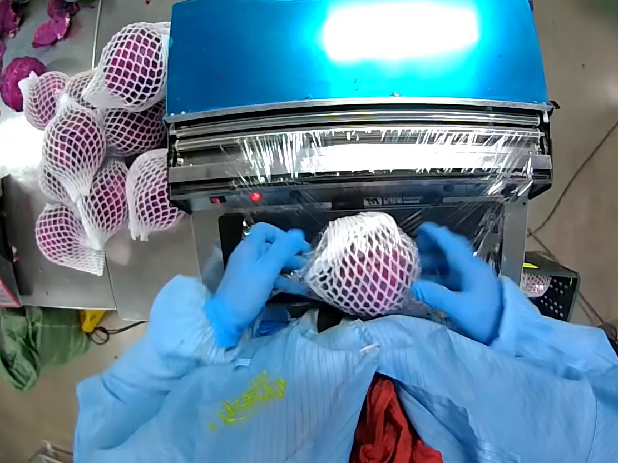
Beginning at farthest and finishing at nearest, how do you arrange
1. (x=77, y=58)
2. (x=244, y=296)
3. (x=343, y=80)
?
(x=77, y=58) > (x=343, y=80) > (x=244, y=296)

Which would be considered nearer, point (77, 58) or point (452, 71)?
point (452, 71)

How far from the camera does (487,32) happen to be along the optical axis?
1.096 feet

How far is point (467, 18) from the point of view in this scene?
33.3 centimetres

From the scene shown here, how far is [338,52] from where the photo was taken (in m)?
0.354

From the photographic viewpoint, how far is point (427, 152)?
1.192 ft

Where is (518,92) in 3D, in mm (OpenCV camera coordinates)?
(258, -173, 340)

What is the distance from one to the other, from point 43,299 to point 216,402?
0.654m

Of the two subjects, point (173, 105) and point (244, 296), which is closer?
point (244, 296)

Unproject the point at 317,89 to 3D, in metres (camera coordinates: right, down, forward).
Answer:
(0.009, -0.162, 0.366)

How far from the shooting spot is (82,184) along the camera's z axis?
0.446 m

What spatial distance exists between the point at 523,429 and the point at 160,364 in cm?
32.4

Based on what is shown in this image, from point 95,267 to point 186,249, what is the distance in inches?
7.24

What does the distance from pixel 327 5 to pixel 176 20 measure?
0.199 m

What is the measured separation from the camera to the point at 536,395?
19.2cm

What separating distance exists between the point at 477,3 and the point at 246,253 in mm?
422

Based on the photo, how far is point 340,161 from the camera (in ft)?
1.215

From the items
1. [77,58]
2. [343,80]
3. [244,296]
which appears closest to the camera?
[244,296]

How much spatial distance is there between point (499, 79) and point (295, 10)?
264 millimetres

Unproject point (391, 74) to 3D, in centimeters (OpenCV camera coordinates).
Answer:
(9.4, -18.2, 35.8)

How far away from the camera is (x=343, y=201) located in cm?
42.4

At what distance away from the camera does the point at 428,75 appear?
353 mm

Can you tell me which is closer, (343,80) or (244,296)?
(244,296)
